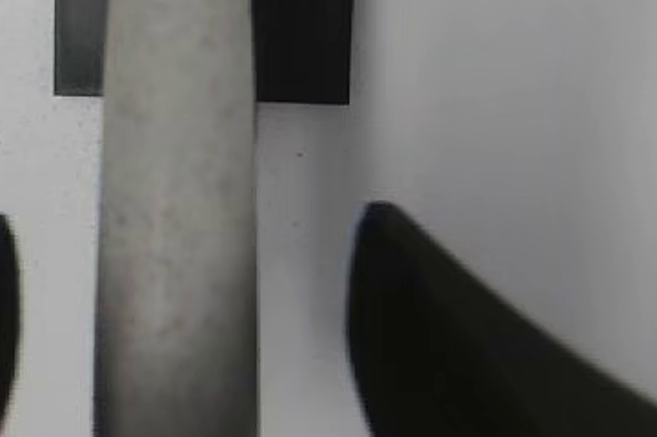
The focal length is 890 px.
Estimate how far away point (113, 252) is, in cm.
9.8
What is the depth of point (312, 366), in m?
0.246
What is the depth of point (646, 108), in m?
0.234
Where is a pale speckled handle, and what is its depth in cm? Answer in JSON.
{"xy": [179, 266], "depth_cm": 9.4}
